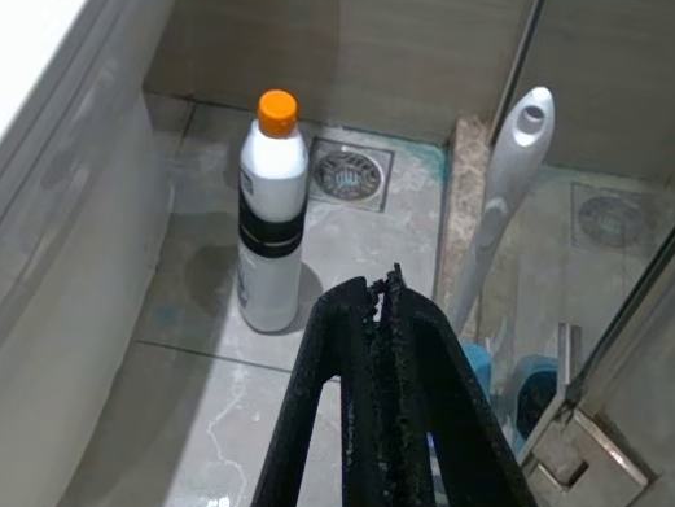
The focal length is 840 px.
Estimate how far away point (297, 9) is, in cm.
87.9
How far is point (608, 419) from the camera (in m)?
0.438
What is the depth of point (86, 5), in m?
0.449
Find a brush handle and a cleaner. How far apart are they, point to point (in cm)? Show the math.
Brush handle: at (511, 174), depth ≈ 44.9 cm
Cleaner: at (272, 218), depth ≈ 70.9 cm
Difference across the image ≈ 13.4 cm
Depth difference = 70.9 - 44.9 = 26.0 cm
Distance = √(difference across the image² + depth difference²) = √(13.4² + 26.0²) = 29.2 cm
